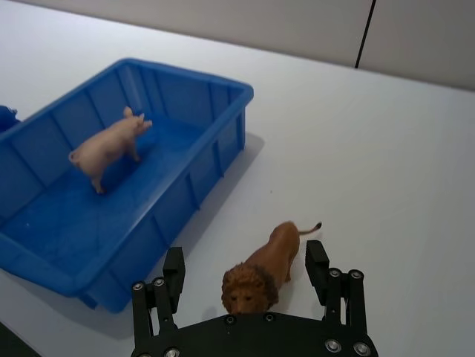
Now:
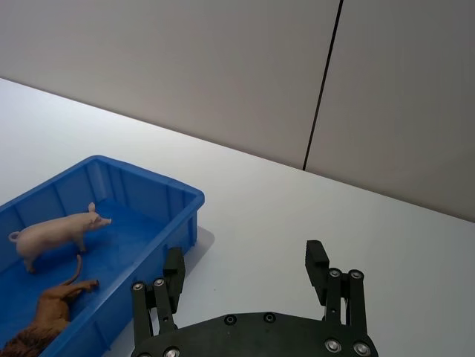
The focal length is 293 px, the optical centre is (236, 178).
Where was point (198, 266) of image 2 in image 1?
[250, 169]
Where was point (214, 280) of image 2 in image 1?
[268, 182]
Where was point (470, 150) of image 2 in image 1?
out of view
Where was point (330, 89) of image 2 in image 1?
out of view
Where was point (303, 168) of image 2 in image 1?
[356, 66]
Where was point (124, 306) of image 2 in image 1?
[179, 206]
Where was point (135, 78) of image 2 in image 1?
out of view
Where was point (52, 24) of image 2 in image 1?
out of view
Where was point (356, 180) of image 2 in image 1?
[421, 74]
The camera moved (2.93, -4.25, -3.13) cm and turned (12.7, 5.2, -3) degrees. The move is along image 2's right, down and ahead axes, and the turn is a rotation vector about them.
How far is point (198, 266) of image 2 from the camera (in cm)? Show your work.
In image 1: (250, 169)
Lens distortion: small
Corrected for the turn = (250, 169) rotated by (-12.7, -5.2, 3) degrees = (222, 235)
Parallax in y = 235 - 266 = -31 px
Pixels from centre = 235 - 178 = 57 px
Depth = (focal length * move down - pixels from centre * move ahead) / parallax = (293 * (-4.25) - 57 * (-3.13)) / (-31) = (-1245.25 - (-178.41)) / (-31) = -1066.84 / (-31) = 34.4 cm
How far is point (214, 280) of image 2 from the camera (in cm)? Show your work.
In image 1: (268, 182)
Lens distortion: small
Corrected for the turn = (268, 182) rotated by (-12.7, -5.2, 3) degrees = (240, 249)
Parallax in y = 249 - 280 = -31 px
Pixels from centre = 249 - 178 = 71 px
Depth = (focal length * move down - pixels from centre * move ahead) / parallax = (293 * (-4.25) - 71 * (-3.13)) / (-31) = (-1245.25 - (-222.23)) / (-31) = -1023.02 / (-31) = 33.0 cm
